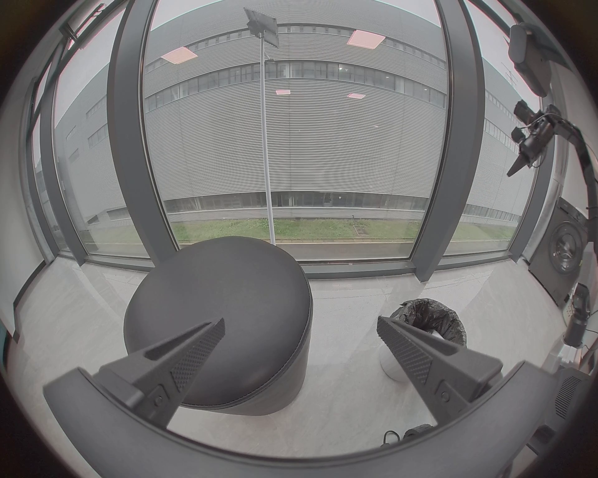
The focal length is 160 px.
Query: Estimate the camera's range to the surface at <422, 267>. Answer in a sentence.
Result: In this image, the depth of the surface at <422, 267> is roughly 768 mm.
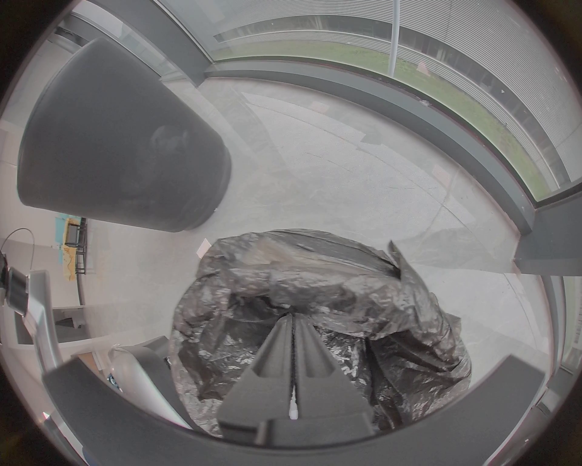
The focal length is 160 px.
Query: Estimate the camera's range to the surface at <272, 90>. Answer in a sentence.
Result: In this image, the depth of the surface at <272, 90> is roughly 401 mm.
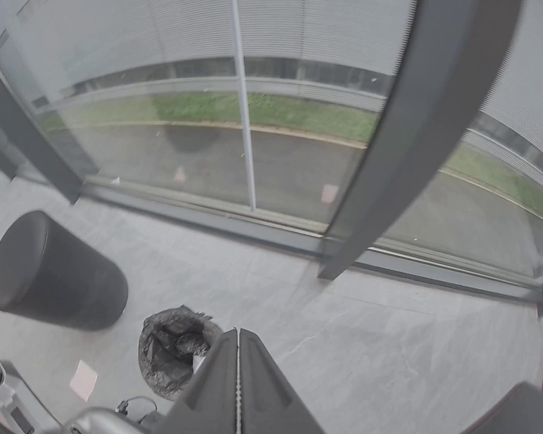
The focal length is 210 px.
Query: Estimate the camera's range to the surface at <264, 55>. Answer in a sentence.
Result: In this image, the depth of the surface at <264, 55> is roughly 352 mm.
